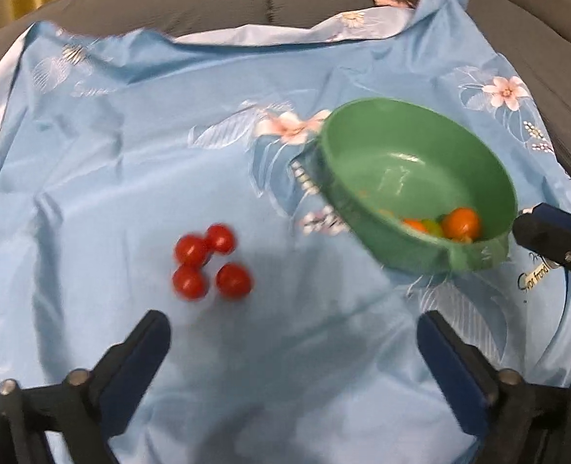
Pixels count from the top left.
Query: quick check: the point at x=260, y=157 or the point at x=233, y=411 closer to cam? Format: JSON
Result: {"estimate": "point at x=233, y=411"}
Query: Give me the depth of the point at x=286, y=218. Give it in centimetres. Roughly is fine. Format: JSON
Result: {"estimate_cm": 29}
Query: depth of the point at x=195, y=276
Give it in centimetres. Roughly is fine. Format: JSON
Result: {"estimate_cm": 23}
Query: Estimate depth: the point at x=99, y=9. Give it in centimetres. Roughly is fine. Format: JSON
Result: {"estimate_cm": 36}
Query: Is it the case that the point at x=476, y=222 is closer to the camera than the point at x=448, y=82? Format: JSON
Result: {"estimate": true}
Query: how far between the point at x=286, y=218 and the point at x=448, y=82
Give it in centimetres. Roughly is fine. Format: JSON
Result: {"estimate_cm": 57}
